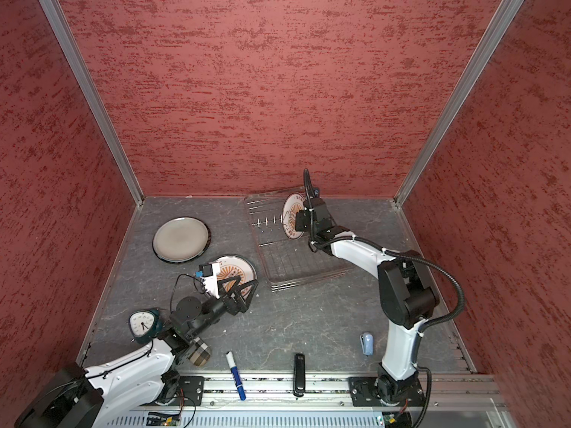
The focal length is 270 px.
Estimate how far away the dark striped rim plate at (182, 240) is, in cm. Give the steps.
Real span ≈ 22.3 cm
Opposite edges: (152, 240), (211, 240)
Span in pixels = 211 − 152 = 59 px
Distance from the camera = focal length × real span / span in pixels = 270 × 22.3 / 59 = 102.1 cm
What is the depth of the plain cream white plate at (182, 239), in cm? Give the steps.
Real span ≈ 22.1 cm
Opposite edges: (153, 239), (211, 239)
Span in pixels = 211 − 153 = 58 px
Distance from the camera = focal length × real span / span in pixels = 270 × 22.1 / 58 = 102.9 cm
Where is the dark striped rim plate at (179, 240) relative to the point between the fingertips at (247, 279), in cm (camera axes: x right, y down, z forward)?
-27.6, -9.3, 28.3
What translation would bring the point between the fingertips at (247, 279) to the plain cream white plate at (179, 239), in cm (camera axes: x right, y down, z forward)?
-27.3, -9.4, 28.5
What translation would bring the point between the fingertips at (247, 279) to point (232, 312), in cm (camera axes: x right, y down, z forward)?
-3.4, 6.8, -8.1
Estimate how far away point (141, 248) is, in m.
1.069
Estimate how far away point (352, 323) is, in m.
0.889
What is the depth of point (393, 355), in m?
0.625
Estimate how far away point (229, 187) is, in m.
1.244
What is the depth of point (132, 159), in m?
1.129
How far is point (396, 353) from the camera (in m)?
0.614
